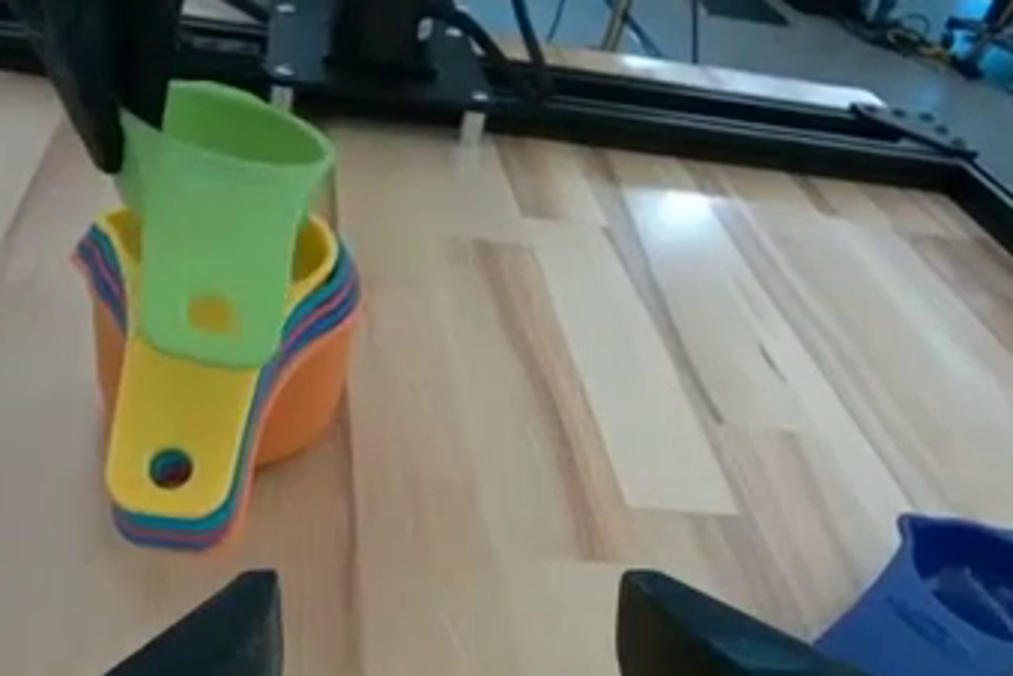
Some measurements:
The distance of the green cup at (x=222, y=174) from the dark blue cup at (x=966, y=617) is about 258 mm.
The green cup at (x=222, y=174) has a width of 47 mm.
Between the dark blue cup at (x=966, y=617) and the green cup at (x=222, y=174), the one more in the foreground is the green cup.
